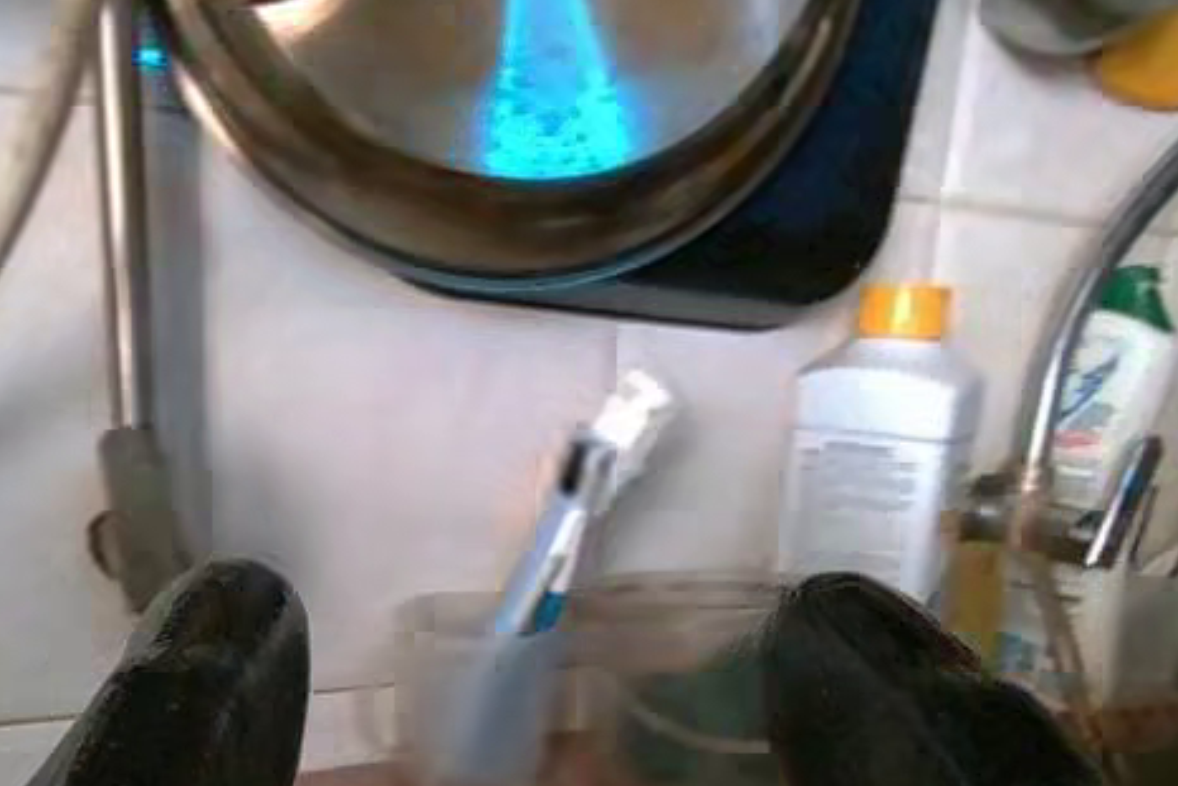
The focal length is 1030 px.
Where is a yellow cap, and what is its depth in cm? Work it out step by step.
Position in the image: (906, 312)
Edge pixels: (861, 308), (947, 313)
Span in pixels = √((947 - 861)² + (313 - 308)²) = 86 px
Physical span ≈ 3.6 cm
Distance = focal length · physical span / span in pixels = 1030 · 3.6 / 86 = 43.1 cm
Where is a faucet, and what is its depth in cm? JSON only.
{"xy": [1007, 506], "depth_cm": 56.4}
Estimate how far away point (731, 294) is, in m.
0.456
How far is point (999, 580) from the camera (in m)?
0.569
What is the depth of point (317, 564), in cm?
43.7
